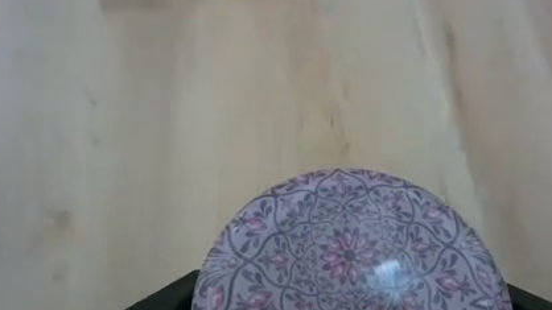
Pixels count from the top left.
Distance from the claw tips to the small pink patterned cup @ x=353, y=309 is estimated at 0.033 meters.
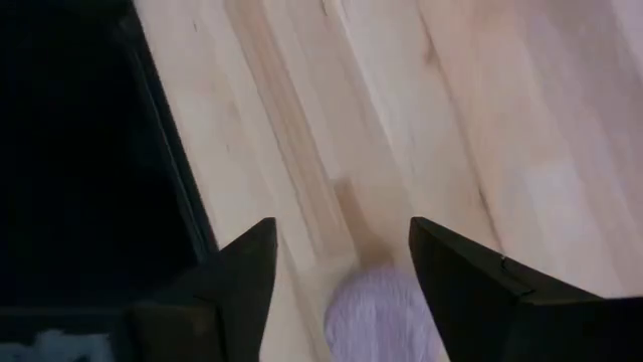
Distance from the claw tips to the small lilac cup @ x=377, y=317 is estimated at 0.085 meters.
